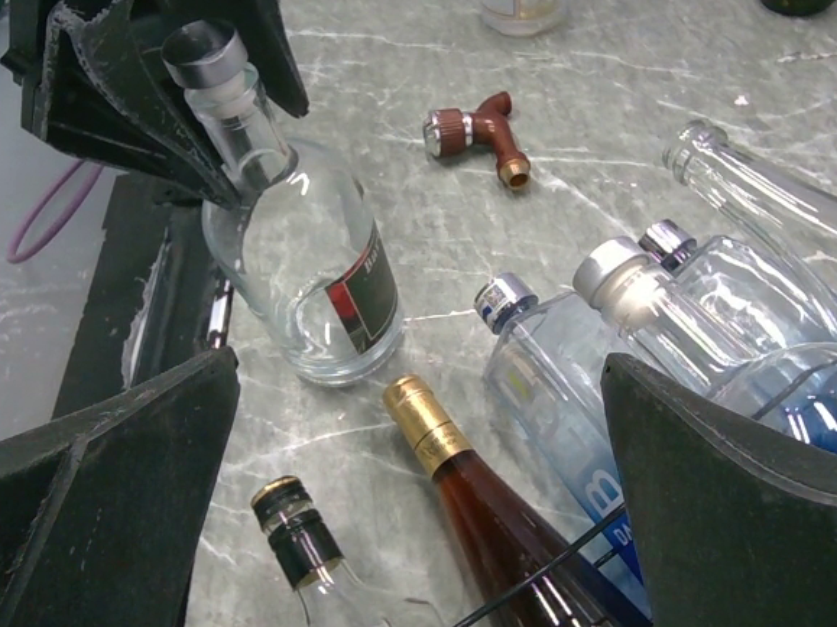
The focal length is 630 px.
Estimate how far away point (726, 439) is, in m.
0.090
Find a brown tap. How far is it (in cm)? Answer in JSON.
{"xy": [453, 129], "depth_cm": 51.6}
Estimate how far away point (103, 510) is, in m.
0.091
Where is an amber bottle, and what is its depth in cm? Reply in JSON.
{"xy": [571, 606], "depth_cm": 28.8}
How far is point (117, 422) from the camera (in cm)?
9.7
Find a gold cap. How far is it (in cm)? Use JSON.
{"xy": [435, 437], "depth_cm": 35.1}
